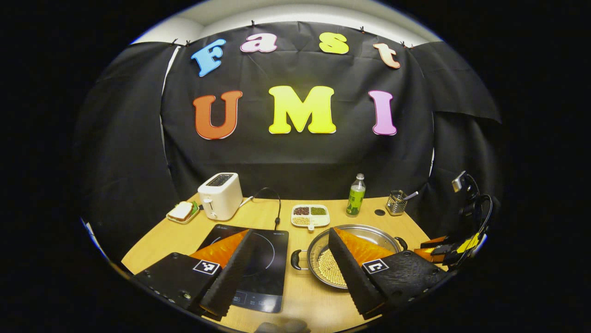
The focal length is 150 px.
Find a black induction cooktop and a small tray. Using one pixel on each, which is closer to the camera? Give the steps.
Black induction cooktop: at (269, 274), depth: about 25.9 cm
Small tray: at (308, 220), depth: about 52.6 cm
Compare the depths: 25.9 < 52.6
Closer to the camera: black induction cooktop
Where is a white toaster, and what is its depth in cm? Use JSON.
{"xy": [220, 191], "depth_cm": 47.6}
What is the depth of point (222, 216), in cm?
49.9
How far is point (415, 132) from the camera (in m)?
0.64
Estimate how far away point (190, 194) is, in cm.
75.9
